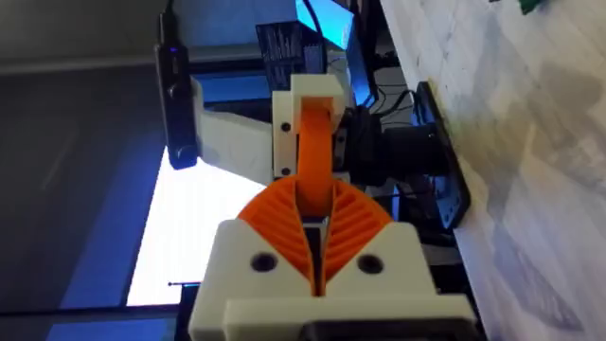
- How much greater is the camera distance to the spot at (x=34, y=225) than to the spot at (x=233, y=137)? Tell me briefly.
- Approximately 206.7 centimeters.
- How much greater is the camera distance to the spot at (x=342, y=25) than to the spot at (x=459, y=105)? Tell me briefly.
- Approximately 66.4 centimeters.
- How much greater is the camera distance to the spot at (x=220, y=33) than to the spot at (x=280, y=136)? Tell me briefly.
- Approximately 233.0 centimeters.
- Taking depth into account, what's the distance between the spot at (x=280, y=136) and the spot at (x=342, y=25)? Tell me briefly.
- roughly 86.5 centimeters
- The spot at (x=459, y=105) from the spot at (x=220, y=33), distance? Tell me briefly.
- ~255.8 centimeters
